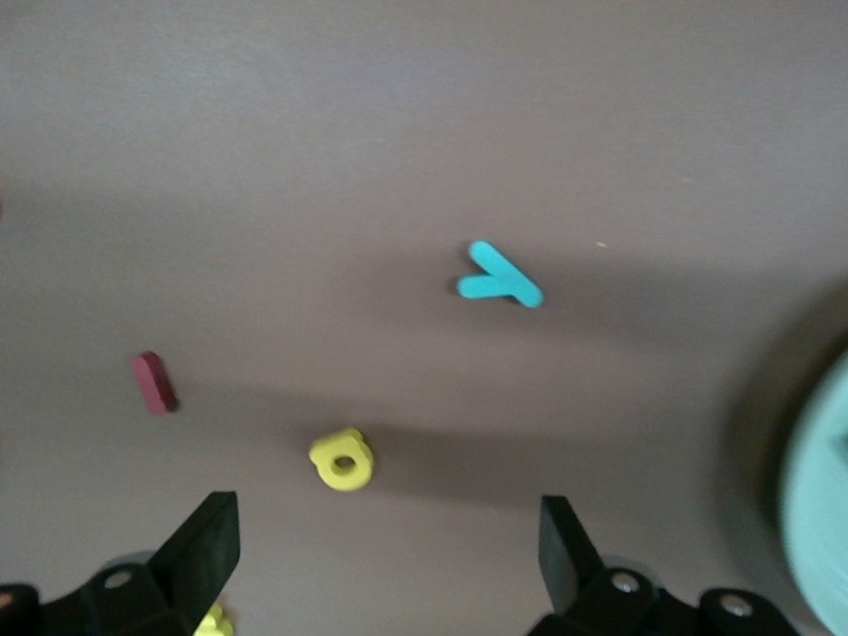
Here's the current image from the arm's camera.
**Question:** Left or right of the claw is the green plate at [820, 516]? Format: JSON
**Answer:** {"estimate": "right"}

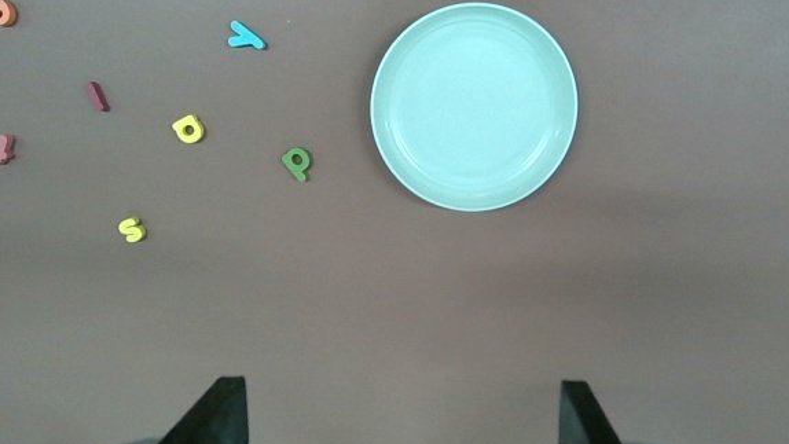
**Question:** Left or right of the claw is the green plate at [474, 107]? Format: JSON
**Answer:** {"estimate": "right"}

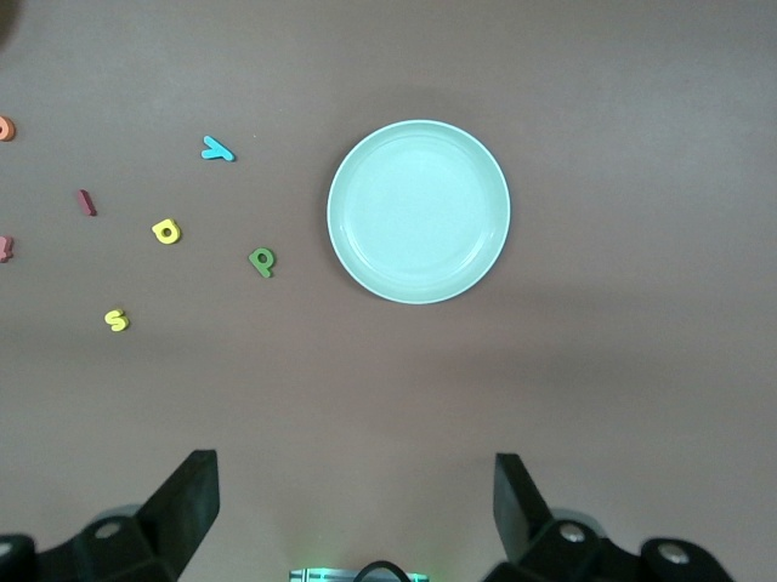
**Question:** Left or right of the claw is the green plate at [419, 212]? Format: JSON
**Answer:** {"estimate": "right"}

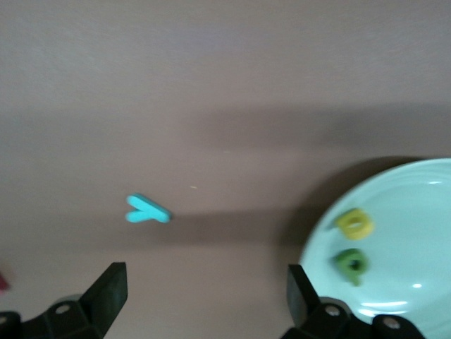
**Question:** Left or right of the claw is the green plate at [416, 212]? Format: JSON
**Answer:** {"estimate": "right"}

